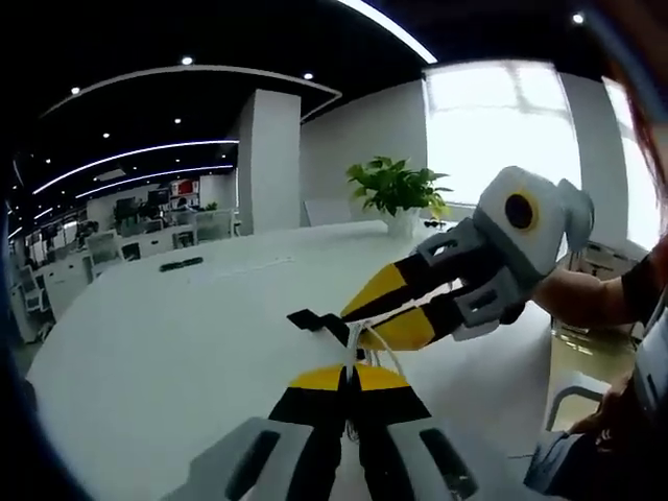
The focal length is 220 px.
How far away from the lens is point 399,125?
2304 millimetres

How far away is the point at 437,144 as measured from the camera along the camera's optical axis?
2.08m

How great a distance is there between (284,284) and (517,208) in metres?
0.39

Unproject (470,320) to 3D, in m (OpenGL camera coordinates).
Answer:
(0.079, -0.035, -0.118)

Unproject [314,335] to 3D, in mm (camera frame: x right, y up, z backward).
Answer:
(-35, -85, -254)

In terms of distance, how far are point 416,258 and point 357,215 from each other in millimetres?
3059

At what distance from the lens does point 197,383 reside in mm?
157

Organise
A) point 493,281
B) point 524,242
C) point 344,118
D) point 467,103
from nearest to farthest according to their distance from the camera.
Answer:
point 524,242, point 493,281, point 467,103, point 344,118

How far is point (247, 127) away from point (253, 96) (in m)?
0.48

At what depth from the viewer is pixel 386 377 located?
8.6 centimetres

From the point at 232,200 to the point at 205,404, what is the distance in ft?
19.58

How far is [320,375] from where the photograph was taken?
0.09 metres

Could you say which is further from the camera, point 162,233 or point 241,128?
point 241,128

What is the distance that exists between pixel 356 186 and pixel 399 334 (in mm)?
3192

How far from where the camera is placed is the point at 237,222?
2179 millimetres

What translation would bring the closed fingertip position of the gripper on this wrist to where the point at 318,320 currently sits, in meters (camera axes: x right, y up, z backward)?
(-0.031, -0.023, -0.157)

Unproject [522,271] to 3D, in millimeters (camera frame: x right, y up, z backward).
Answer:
(125, -5, -117)

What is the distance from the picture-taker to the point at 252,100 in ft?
7.11

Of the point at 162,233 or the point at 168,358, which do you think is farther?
the point at 162,233

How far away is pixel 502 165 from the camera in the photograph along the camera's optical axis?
1603 mm

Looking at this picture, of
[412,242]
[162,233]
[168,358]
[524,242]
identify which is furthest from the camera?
[162,233]

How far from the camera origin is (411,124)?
2.18m

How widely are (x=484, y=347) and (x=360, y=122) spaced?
10.897 feet

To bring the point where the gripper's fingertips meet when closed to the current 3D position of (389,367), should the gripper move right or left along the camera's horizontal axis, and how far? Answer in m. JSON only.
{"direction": "right", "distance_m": 0.047}

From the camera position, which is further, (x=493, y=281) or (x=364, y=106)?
(x=364, y=106)

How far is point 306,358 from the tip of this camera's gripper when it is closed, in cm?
10.7

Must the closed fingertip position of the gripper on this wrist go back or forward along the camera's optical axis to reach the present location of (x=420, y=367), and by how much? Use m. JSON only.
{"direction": "forward", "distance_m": 0.068}
